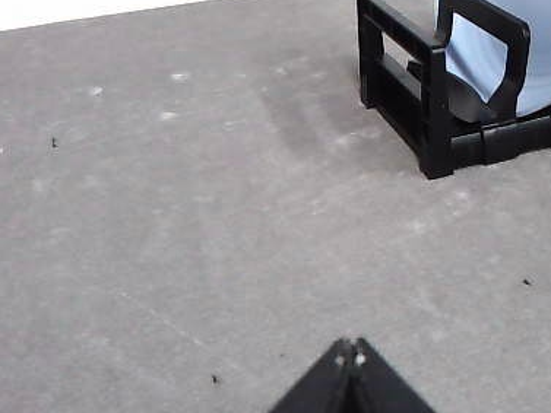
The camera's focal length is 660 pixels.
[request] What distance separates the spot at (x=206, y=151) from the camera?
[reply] 17.3 inches
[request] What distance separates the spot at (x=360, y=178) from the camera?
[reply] 15.4 inches
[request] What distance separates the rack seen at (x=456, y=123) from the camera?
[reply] 15.2 inches
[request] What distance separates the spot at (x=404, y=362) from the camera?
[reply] 10.6 inches
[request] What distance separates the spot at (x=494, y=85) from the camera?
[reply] 16.4 inches
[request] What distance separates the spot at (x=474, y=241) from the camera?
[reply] 12.9 inches
